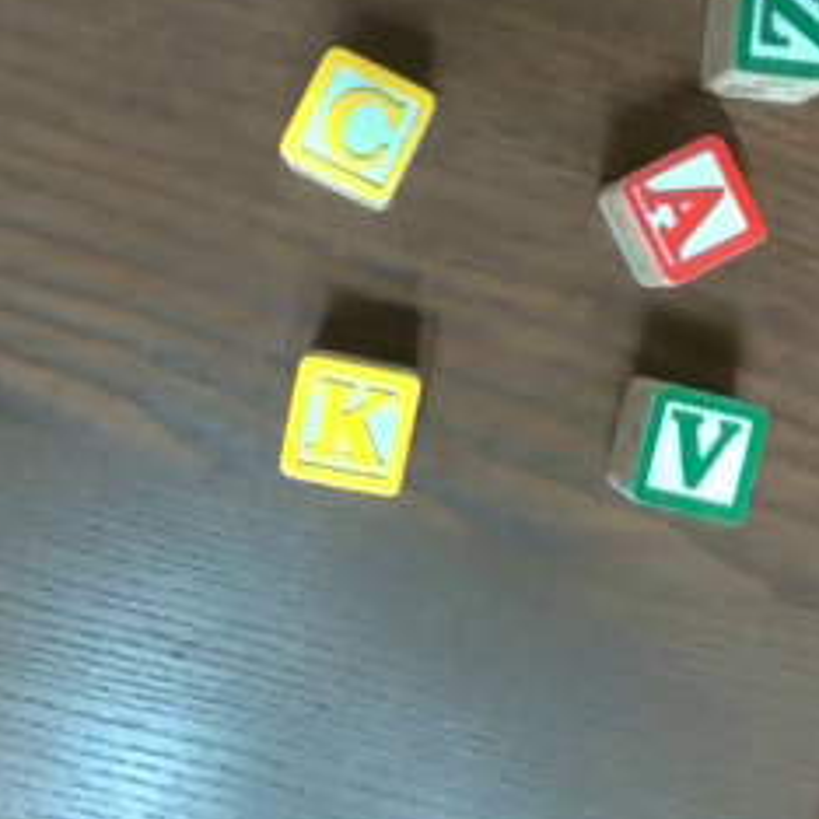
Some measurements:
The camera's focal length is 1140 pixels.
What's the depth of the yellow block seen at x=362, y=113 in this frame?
approximately 27.6 centimeters
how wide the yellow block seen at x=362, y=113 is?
approximately 2.9 centimeters
